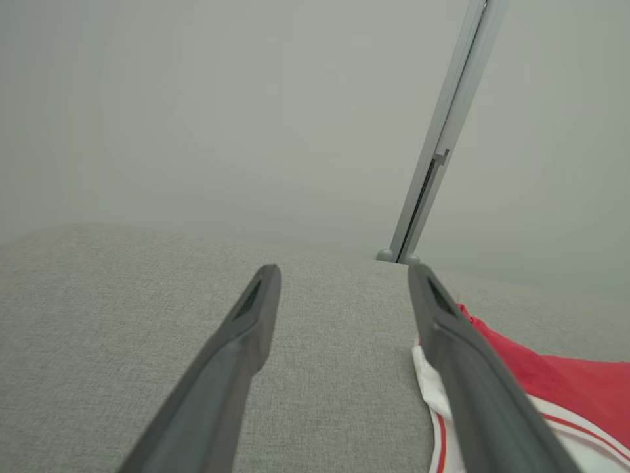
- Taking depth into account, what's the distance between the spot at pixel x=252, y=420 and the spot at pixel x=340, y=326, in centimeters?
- 11.6 cm
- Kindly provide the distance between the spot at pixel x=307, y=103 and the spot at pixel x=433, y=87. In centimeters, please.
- 25.8 cm
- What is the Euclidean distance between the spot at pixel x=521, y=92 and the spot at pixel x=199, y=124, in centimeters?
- 66.5 cm
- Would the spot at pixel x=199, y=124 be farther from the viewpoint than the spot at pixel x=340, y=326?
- yep
